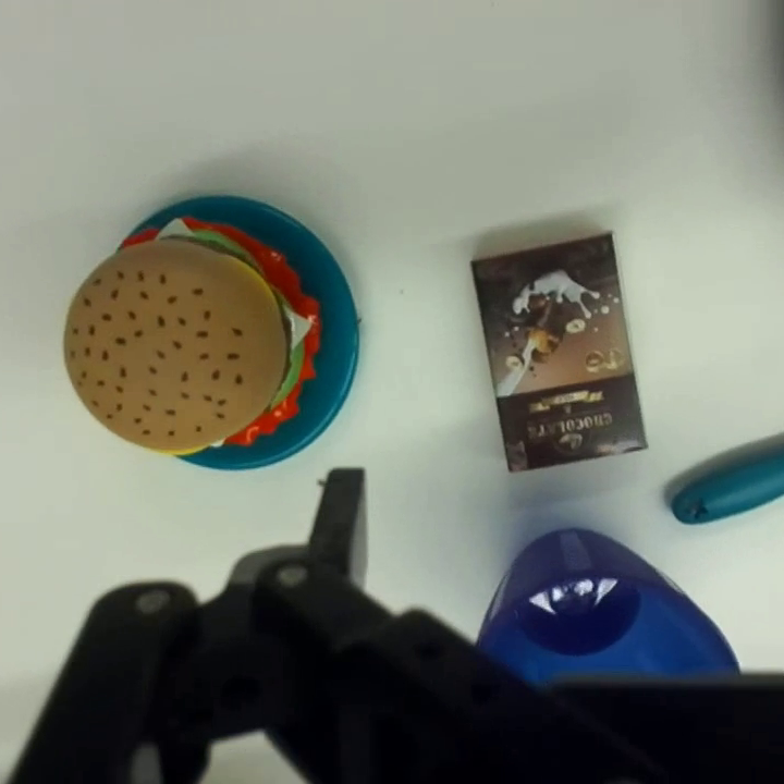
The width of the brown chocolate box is 47 mm.
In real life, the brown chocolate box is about 74 mm long.
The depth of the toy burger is 230 mm.
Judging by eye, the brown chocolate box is 270 mm from the camera.
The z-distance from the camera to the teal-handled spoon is 278 mm.
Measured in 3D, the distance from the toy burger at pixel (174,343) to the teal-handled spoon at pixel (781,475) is 206 mm.
